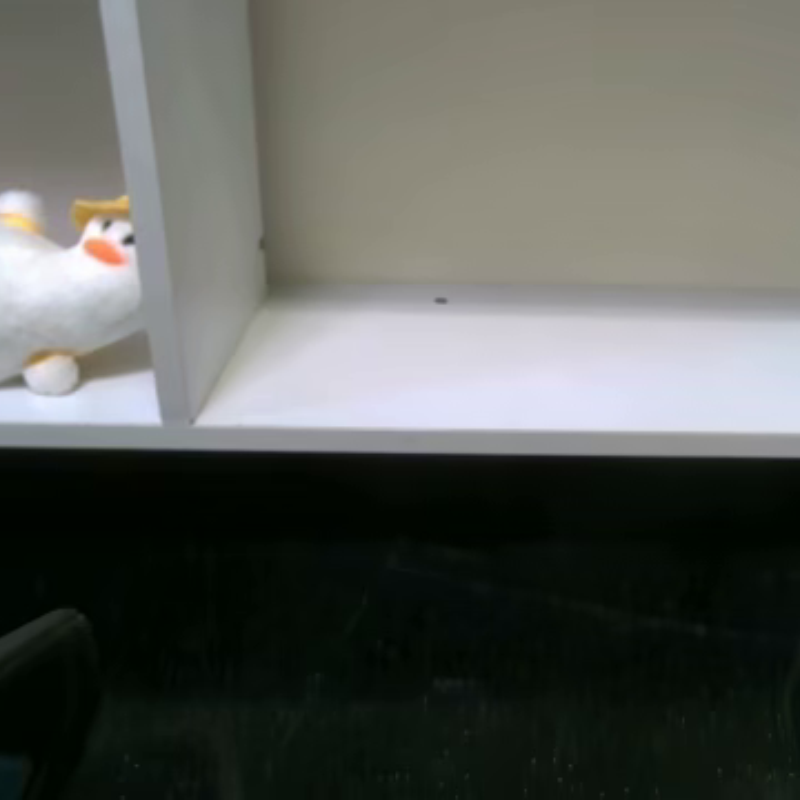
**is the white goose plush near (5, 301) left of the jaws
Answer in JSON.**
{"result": true}

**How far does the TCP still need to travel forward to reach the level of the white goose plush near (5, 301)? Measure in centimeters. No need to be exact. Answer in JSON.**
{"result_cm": 23}

